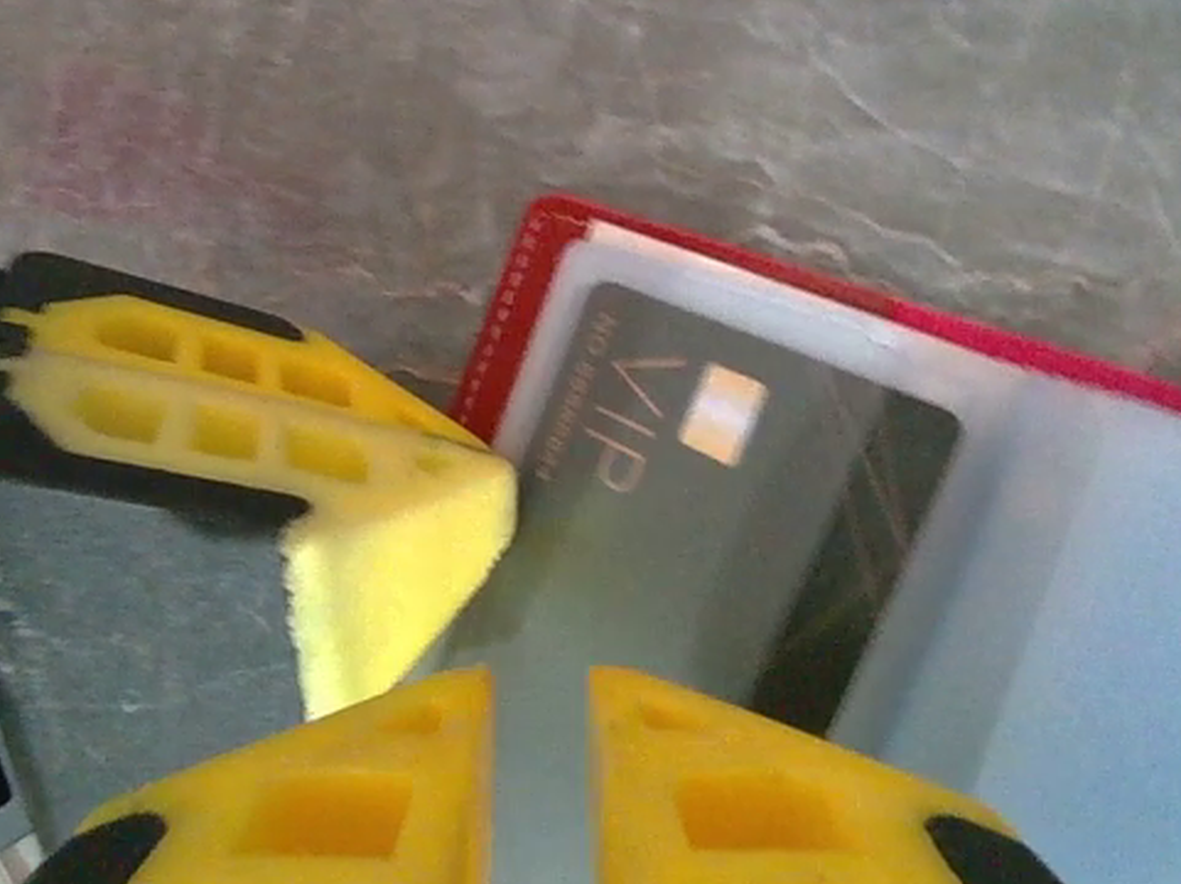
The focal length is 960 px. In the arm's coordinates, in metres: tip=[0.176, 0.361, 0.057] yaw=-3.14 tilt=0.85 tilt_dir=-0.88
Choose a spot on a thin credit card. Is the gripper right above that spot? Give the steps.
Thin credit card: at (723, 489)
Where the gripper would land: (707, 667)
Error right in the picture ≈ 0.003 m
Error up in the picture ≈ 0.023 m
Picture right, in the arm's axes = (cos(yaw), sin(yaw)) = (cos(-3.14), sin(-3.14)) = (-1.000, -0.002)
Picture up, in the arm's axes = (-sin(yaw), cos(yaw)) = (0.002, -1.000)
Move = error right * picture right + error up * picture up = 0.003 * (-1.000, -0.002) + 0.023 * (0.002, -1.000) = (-0.003, -0.023) m
Target = tip + move = (0.176, 0.361) + (-0.003, -0.023) = (0.173, 0.338) m
Length of the move = sqrt((-0.003)^2 + (-0.023)^2) = 0.023 m
Lined up (within 0.02 m)? 0.023 >= 0.02, so no
